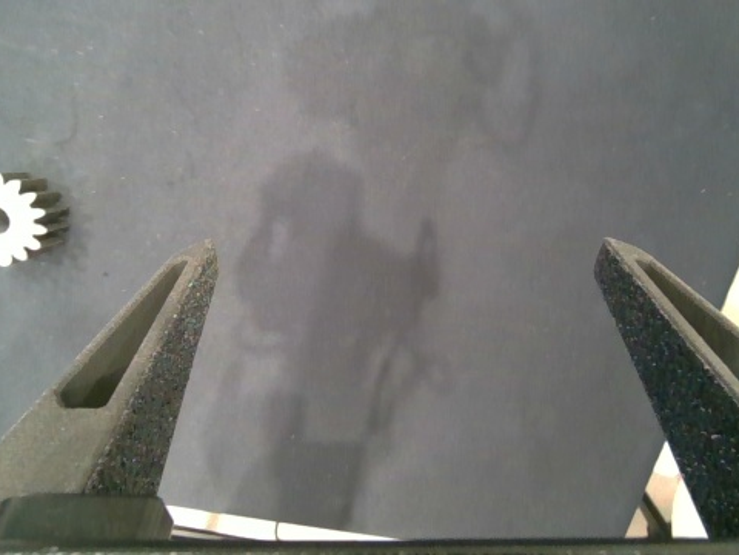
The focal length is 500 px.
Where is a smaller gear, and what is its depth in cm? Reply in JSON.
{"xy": [6, 218], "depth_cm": 28.2}
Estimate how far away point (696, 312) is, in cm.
9.8
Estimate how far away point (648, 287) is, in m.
0.10
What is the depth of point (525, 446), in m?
0.37
